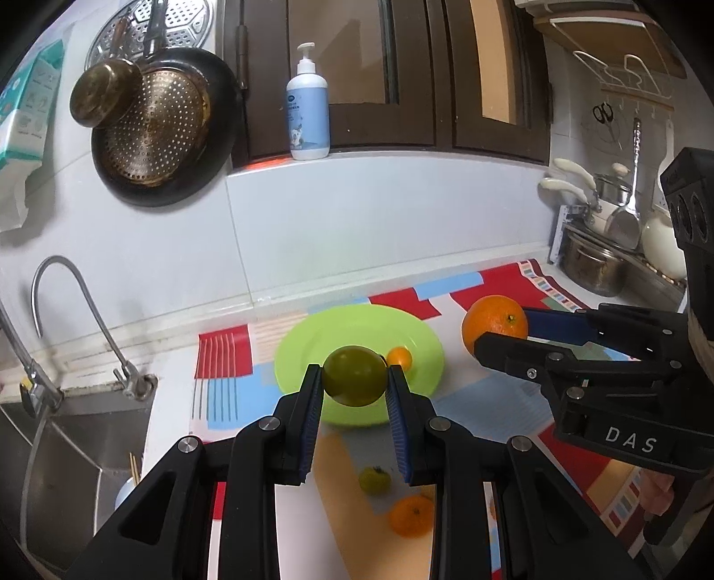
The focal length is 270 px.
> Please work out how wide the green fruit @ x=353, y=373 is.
0.028 meters
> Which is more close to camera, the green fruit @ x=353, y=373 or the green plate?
The green fruit
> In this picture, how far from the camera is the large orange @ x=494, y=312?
0.133 meters
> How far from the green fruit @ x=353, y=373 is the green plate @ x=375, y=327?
0.296 meters
